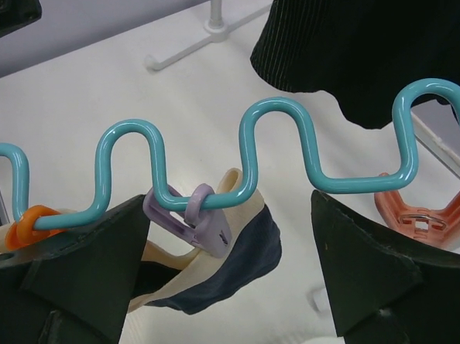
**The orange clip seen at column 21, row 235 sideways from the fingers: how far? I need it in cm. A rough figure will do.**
6 to the left

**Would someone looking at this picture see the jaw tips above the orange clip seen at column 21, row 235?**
yes

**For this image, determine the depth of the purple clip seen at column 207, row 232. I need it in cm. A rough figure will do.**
11

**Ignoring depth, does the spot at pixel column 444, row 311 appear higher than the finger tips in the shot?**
no

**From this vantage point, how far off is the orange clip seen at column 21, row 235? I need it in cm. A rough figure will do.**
9

